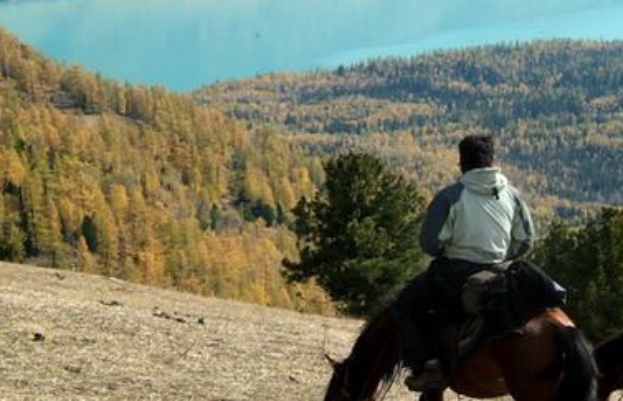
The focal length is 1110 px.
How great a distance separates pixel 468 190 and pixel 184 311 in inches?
549

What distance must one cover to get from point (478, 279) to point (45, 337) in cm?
730

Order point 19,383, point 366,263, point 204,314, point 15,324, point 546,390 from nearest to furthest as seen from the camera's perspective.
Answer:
point 546,390 < point 19,383 < point 15,324 < point 204,314 < point 366,263

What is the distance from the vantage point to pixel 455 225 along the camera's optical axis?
1097 cm

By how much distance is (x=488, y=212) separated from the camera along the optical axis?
10957mm

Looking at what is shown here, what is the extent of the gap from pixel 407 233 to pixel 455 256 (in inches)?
1002

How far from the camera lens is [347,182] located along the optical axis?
117 feet

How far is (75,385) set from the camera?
520 inches

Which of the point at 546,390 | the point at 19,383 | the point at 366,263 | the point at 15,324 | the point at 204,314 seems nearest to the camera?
the point at 546,390

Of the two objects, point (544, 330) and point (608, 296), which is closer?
point (544, 330)

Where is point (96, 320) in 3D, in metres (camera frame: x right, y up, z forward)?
(-3.41, -1.93, 18.06)

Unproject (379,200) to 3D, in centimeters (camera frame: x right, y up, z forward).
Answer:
(220, 0, 3603)

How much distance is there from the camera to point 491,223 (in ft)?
36.1

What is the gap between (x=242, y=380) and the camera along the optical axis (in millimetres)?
15627

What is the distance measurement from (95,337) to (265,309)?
48.8 feet

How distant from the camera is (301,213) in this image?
40497 mm

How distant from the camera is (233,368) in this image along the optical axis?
16.4m

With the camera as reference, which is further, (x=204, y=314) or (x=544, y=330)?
(x=204, y=314)

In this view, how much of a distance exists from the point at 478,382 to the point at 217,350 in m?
7.12

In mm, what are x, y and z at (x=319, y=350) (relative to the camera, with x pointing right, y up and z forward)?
(153, -2731, 20231)

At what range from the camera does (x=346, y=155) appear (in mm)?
36039

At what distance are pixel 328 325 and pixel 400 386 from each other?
10.1m

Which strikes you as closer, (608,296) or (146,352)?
(146,352)
